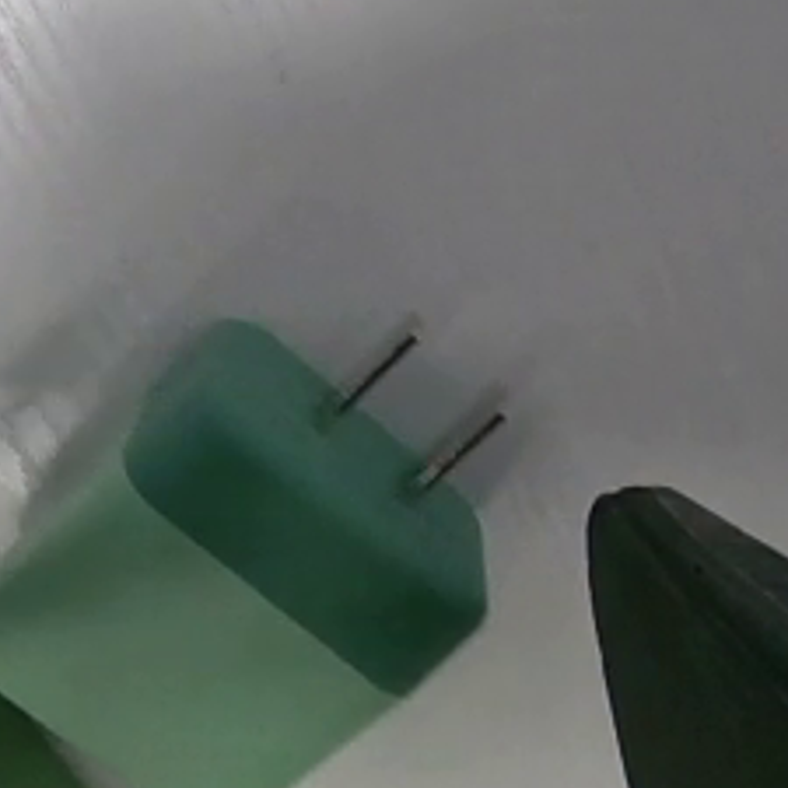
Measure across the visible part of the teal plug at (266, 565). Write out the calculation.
True size ≈ 5.0 cm
Edges: (102, 764), (382, 427)
Size in pixels = √((382 − 102)² + (764 − 427)²) = 438 px
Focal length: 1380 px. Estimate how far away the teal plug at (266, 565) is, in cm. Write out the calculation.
Distance from the camera = focal length × true size / size in pixels = 1380 × 5.0 / 438 = 15.8 cm
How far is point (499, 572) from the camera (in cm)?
17.3
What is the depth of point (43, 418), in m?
0.170
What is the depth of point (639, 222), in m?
0.157
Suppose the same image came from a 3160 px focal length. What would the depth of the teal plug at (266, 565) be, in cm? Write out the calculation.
Distance from the camera = focal length × true size / size in pixels = 3160 × 5.0 / 438 = 36.1 cm
